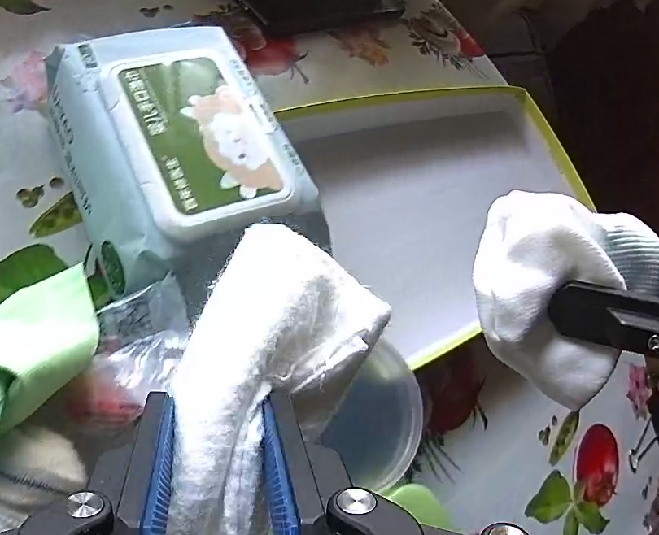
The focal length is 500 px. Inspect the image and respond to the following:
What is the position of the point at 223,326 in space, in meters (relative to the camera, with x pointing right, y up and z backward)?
(-0.026, -0.014, -0.120)

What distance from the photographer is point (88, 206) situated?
7.99 inches

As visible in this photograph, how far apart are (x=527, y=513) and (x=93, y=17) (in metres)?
0.441

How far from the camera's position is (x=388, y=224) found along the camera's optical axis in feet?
1.018

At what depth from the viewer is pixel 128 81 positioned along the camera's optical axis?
195mm

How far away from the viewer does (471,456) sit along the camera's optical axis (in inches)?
11.17

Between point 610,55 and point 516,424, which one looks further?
point 610,55

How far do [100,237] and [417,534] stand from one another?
0.591 feet

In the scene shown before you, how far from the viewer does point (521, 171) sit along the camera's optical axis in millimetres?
406

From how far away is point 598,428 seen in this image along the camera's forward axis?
0.352 m

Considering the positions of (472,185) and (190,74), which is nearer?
(190,74)

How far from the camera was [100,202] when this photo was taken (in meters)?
0.193

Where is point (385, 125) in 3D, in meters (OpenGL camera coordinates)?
(0.042, 0.099, -0.345)

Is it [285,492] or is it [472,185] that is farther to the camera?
[472,185]

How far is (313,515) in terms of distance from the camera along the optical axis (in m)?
0.077

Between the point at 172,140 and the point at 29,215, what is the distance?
0.299 feet

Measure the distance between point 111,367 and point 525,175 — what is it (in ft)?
1.205

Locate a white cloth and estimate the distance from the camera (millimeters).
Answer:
(265, 321), 121 millimeters
